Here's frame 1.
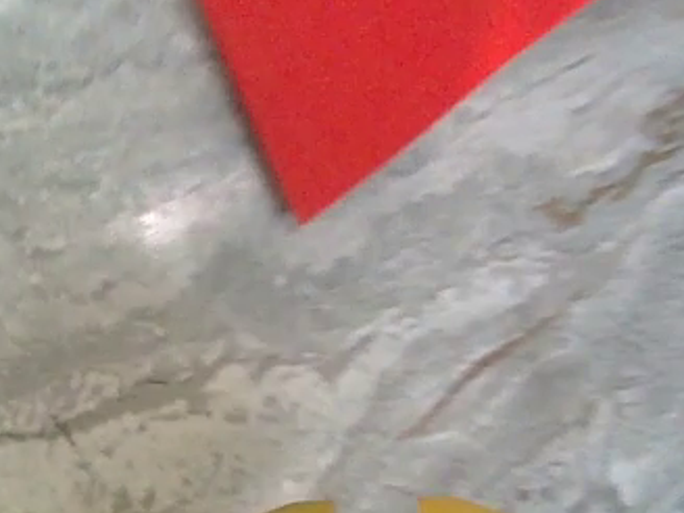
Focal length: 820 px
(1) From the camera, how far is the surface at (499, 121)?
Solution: About 11.5 cm
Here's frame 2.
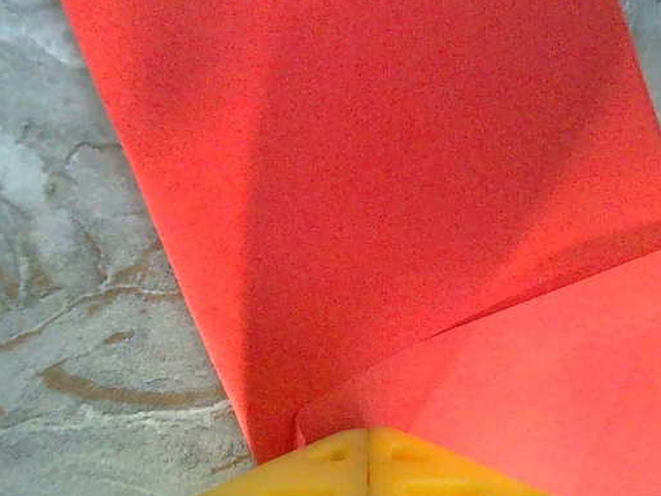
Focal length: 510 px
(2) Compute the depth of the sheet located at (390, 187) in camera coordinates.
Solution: About 8.7 cm
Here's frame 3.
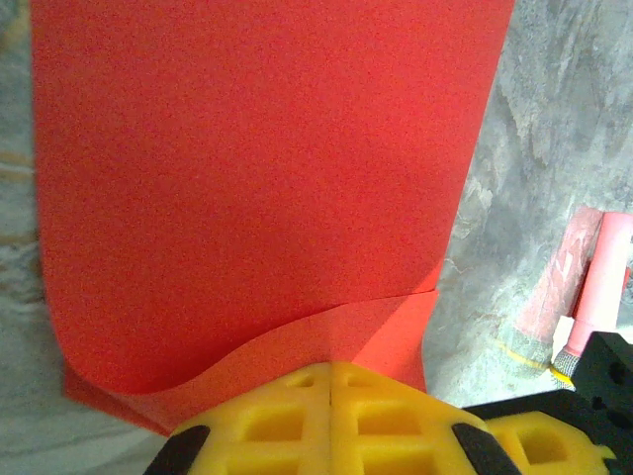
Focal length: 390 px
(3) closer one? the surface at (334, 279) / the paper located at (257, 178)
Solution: The paper located at (257, 178)
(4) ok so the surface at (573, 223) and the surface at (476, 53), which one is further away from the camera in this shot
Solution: The surface at (573, 223)
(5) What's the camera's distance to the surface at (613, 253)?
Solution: About 33.7 cm
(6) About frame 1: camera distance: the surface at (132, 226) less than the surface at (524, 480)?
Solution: Yes
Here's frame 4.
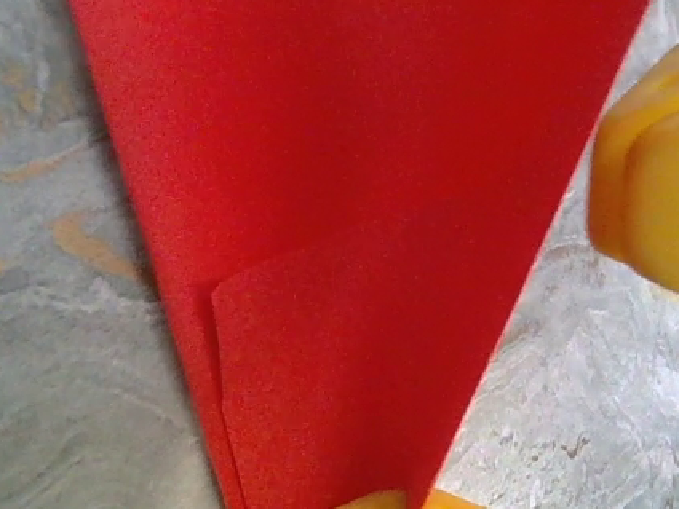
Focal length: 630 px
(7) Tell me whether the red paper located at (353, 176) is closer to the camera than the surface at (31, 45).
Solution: No
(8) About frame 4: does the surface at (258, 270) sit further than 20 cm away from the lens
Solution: No
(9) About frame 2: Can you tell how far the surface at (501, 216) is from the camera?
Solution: About 9.7 cm
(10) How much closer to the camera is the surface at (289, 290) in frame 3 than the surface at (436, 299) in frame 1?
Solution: 4.0 cm
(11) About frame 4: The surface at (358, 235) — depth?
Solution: About 8.6 cm
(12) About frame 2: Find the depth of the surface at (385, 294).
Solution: About 8.9 cm
